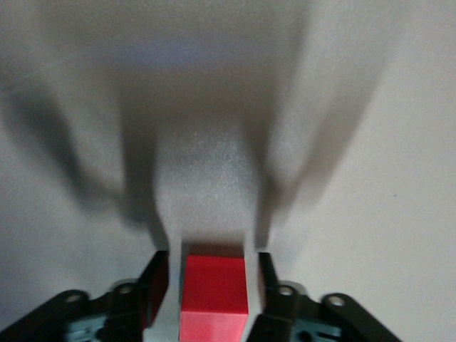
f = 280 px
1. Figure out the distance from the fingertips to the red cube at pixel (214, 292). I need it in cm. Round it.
3
